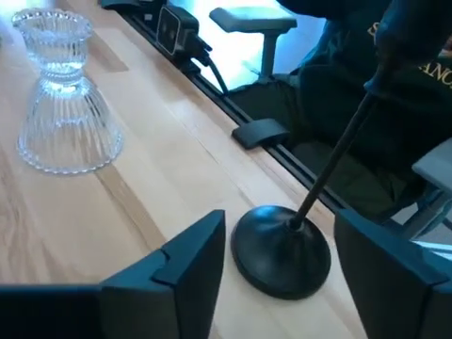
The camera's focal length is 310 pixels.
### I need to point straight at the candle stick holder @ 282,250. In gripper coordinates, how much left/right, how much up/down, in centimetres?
0.8 cm right; 6.0 cm down

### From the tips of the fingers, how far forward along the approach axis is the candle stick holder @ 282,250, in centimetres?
about 7.5 cm

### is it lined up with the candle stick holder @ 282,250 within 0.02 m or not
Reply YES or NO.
NO

